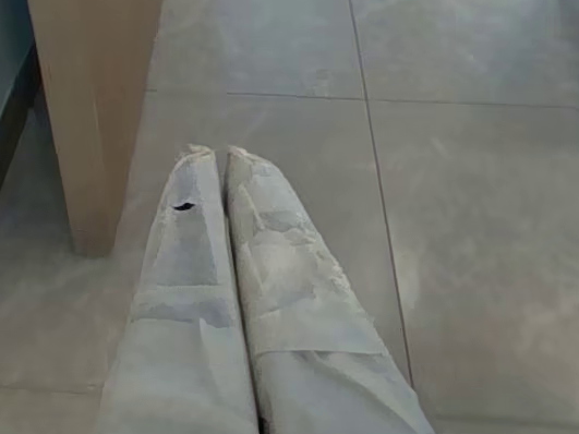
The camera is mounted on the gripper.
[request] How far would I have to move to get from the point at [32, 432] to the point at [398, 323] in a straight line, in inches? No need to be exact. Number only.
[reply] 19
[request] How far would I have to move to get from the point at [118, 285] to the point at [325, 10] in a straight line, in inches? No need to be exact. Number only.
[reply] 33
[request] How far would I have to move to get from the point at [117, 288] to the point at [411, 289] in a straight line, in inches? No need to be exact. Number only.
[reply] 16
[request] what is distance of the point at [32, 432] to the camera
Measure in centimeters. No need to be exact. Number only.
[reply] 81
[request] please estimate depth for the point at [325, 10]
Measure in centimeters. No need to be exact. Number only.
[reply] 153
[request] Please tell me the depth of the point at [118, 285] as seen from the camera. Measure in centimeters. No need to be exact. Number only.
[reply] 97
